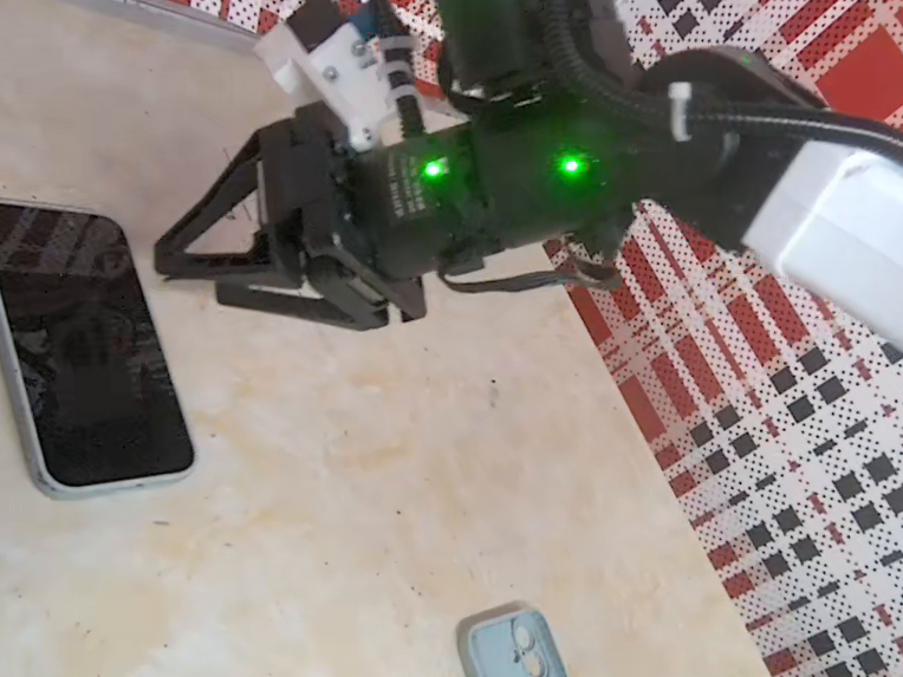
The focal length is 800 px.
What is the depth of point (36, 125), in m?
0.451
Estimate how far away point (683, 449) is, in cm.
83.2
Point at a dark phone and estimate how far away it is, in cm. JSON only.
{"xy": [91, 379], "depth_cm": 38.5}
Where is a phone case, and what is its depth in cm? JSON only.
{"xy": [517, 675], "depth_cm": 49.3}
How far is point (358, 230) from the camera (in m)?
0.344
